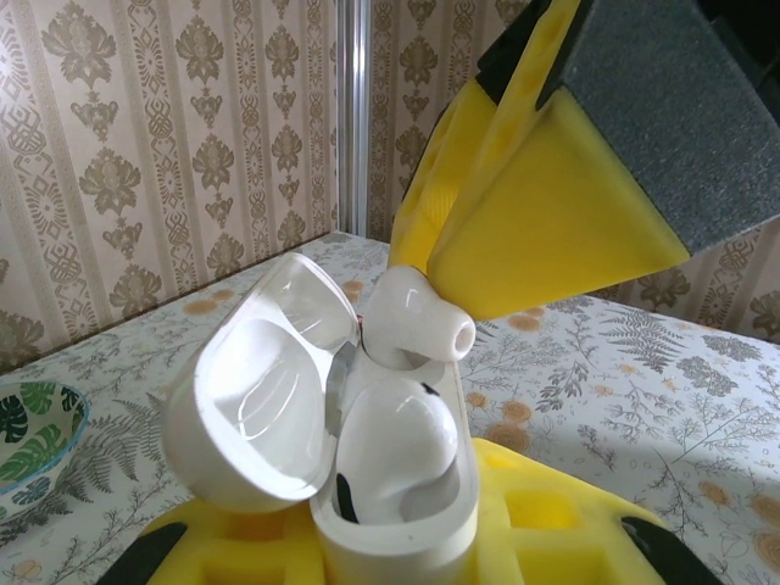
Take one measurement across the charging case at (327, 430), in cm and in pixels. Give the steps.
Physical size ≈ 3.9 cm
Edges: (204, 343), (474, 536)
Size in the image = √((474 − 204)² + (536 − 343)²) = 332 px
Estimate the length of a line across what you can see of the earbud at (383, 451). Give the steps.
Physical size ≈ 1.4 cm
Edges: (339, 445), (452, 461)
Size in the image = √((452 − 339)² + (461 − 445)²) = 114 px
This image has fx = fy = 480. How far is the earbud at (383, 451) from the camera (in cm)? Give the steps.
Distance from the camera = focal length × physical size / size in the image = 480 × 1.4 / 114 = 5.9 cm
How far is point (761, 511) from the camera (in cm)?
35.8
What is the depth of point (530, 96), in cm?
8.0
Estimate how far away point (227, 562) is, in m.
0.055
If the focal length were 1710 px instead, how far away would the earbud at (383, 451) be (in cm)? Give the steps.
Distance from the camera = focal length × physical size / size in the image = 1710 × 1.4 / 114 = 21.0 cm
